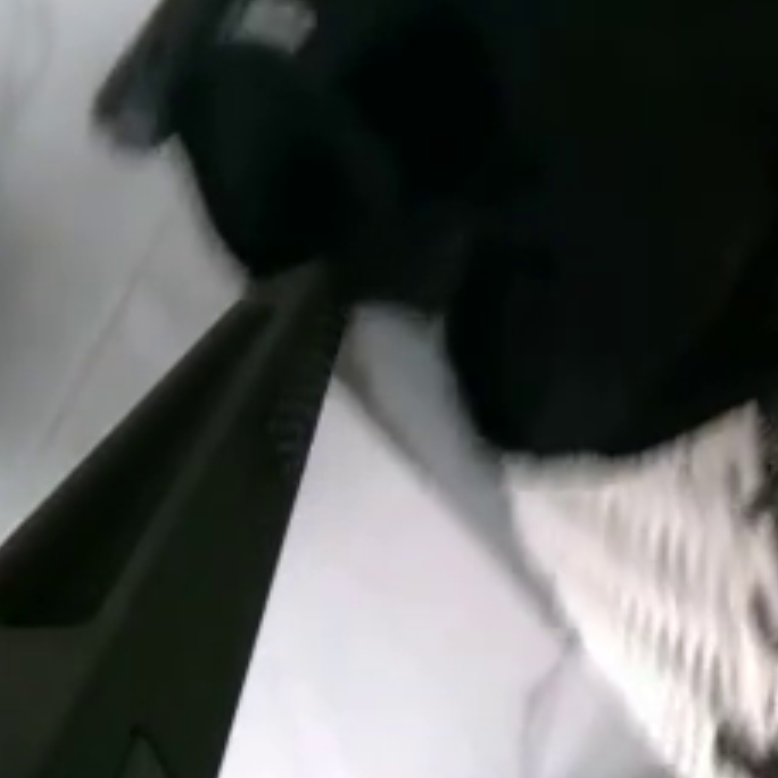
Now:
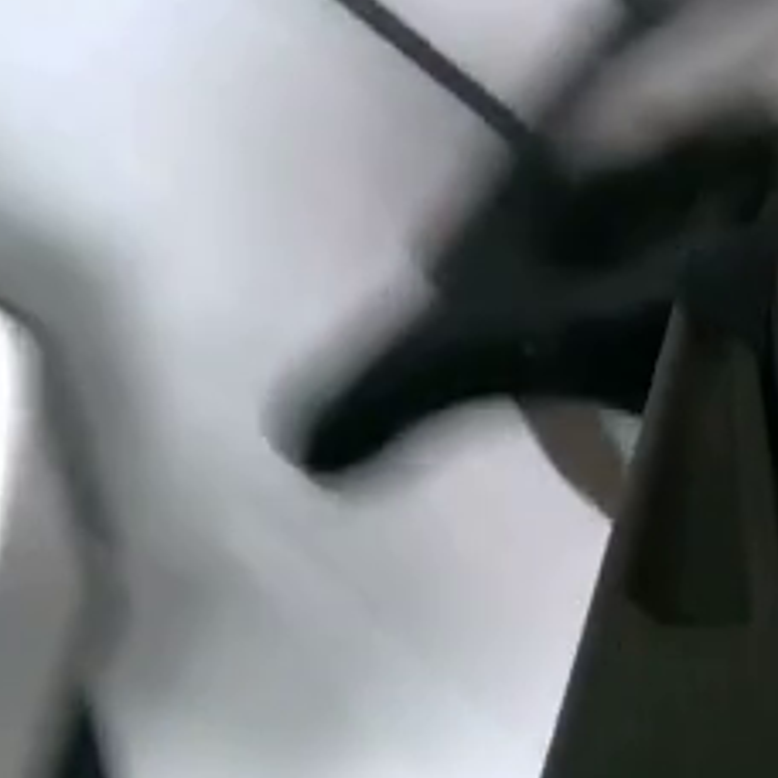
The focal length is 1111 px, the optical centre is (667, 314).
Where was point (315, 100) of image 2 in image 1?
out of view
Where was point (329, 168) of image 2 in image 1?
out of view
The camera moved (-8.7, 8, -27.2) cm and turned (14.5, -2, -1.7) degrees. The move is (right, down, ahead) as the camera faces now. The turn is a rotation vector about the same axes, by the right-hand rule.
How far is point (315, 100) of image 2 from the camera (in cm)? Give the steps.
Same point in image 1: out of view, so can't triangulate
Depth ≈ 82.6 cm
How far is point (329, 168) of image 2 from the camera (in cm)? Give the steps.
Same point in image 1: out of view, so can't triangulate
Depth ≈ 83.0 cm
